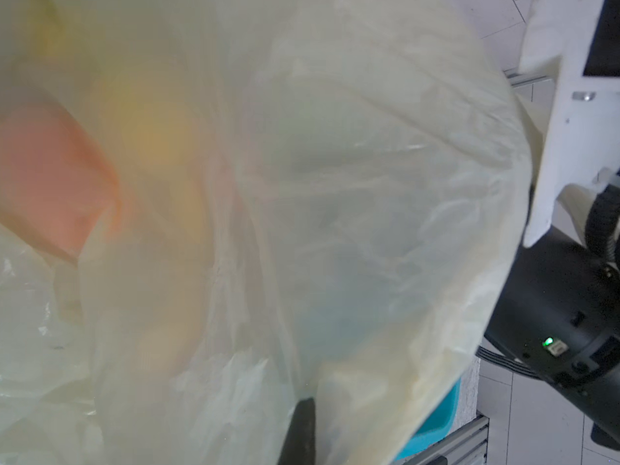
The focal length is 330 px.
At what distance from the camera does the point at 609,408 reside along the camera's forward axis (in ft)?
0.45

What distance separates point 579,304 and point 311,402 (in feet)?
0.41

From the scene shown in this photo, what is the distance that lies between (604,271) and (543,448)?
0.79 m

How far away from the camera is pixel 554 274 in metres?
0.14

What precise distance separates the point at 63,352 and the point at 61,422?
4.2cm

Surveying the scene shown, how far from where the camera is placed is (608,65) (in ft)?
0.34

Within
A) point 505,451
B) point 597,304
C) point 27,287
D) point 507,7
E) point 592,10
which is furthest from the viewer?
point 505,451

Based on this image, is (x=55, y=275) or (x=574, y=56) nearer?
(x=574, y=56)

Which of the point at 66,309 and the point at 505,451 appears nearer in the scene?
the point at 66,309

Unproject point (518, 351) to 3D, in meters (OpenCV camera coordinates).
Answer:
(0.096, 0.051, 0.151)

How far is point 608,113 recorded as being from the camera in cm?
11.0

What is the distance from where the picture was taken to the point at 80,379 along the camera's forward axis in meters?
0.22

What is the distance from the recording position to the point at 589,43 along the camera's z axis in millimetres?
111

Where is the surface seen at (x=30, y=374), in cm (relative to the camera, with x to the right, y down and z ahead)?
(-17.0, 8.0, 20.4)

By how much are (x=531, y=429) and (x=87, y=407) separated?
85.2 cm

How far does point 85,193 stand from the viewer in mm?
211

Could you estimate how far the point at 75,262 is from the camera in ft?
0.69

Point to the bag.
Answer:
[314, 117]
